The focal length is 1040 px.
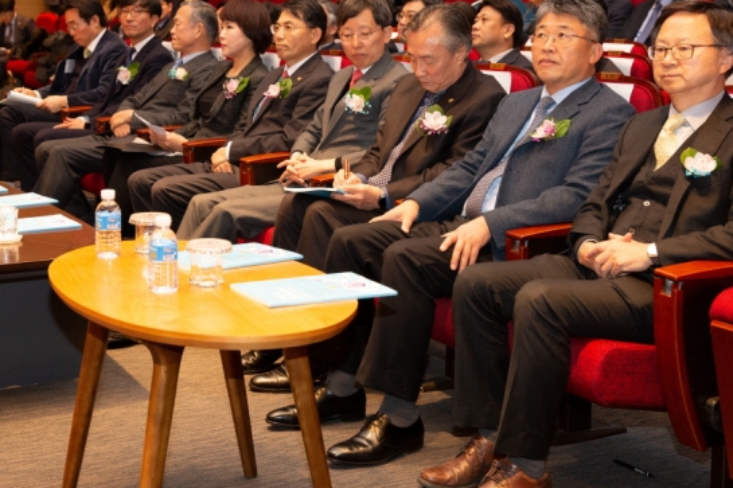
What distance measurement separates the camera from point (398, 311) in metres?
2.69

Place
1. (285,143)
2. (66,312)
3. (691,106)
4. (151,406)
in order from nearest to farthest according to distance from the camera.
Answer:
(151,406)
(691,106)
(66,312)
(285,143)

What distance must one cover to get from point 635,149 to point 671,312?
0.59m

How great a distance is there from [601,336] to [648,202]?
17.0 inches

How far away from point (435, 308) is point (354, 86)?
1.32 meters

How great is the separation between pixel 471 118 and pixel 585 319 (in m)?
1.09

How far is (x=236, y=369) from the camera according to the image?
8.08 ft

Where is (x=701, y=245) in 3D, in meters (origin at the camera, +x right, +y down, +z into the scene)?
(0.76, 0.00, 2.36)

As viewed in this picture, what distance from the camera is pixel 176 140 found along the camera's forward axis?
4571 mm

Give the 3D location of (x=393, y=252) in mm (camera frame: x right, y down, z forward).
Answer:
(71, 21, 2741)

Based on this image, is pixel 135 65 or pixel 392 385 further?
pixel 135 65

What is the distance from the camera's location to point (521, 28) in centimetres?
446

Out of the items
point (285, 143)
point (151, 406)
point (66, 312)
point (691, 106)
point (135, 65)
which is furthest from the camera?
point (135, 65)

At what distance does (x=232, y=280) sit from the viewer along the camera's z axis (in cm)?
231

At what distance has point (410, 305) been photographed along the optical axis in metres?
2.70

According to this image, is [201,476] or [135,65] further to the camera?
[135,65]

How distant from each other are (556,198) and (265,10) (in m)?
2.22

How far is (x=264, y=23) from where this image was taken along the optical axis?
4614mm

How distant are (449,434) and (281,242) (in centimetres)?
90

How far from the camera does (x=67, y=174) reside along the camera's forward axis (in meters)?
4.92

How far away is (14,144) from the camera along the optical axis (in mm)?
5736

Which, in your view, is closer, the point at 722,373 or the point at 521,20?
the point at 722,373

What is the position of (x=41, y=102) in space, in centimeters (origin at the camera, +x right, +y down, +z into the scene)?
(-181, -79, 583)
